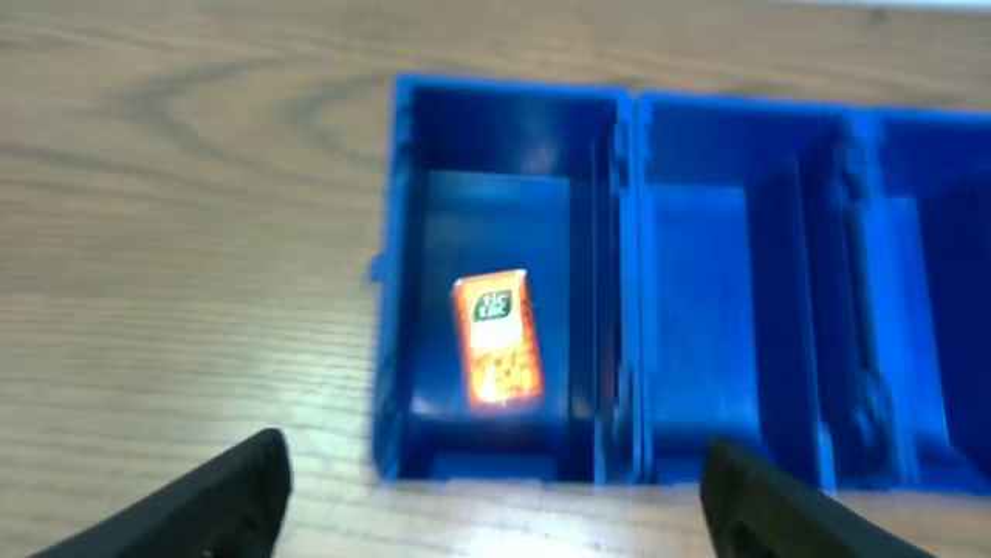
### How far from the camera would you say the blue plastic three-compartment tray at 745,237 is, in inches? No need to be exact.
It's roughly 11 in from the lens.

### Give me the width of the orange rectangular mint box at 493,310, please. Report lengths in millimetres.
About 38 mm across.

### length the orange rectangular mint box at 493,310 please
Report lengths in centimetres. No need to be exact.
It comes to about 7 cm.

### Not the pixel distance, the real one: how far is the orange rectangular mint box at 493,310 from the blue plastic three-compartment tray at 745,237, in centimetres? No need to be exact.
The distance is about 15 cm.

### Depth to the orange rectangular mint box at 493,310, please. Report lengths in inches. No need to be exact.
Around 10 in.

